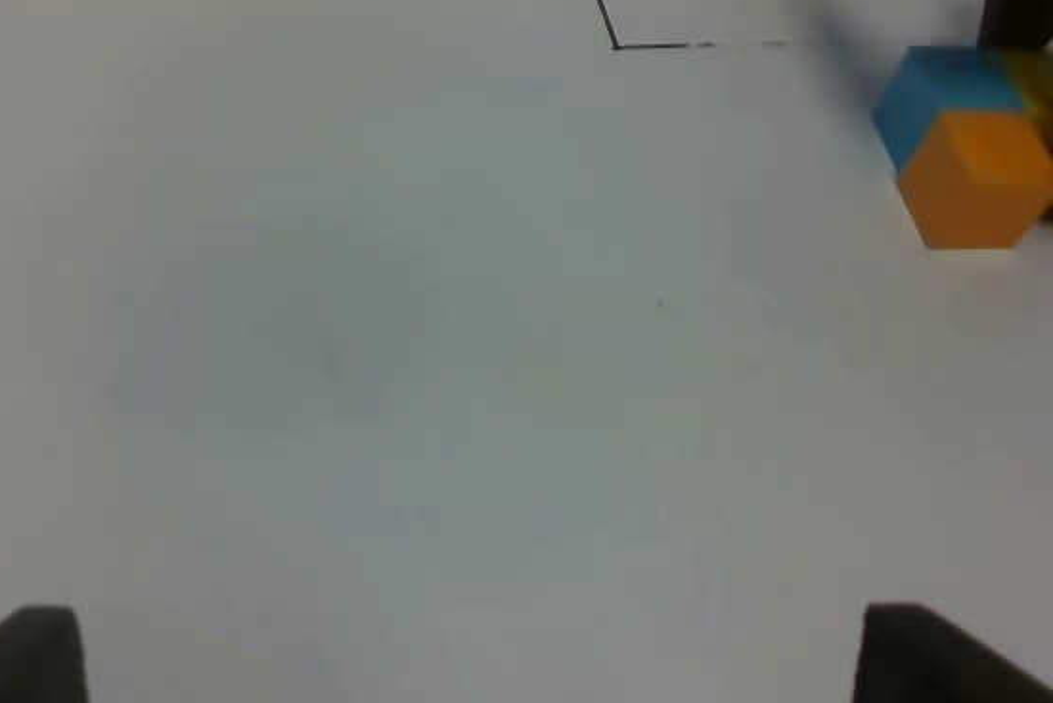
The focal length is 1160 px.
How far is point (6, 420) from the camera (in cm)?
38.4
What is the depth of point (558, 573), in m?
0.375
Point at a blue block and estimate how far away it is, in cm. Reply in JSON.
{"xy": [940, 79], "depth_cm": 47.3}
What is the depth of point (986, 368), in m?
0.443
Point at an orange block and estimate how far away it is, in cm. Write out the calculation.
Pixel: (979, 179)
Opposite edges: (975, 112), (975, 248)
Apparent size = 248 - 112 = 136 px
True size ~ 5.4 cm
Distance from the camera = focal length * true size / apparent size = 1160 * 5.4 / 136 = 46.1 cm
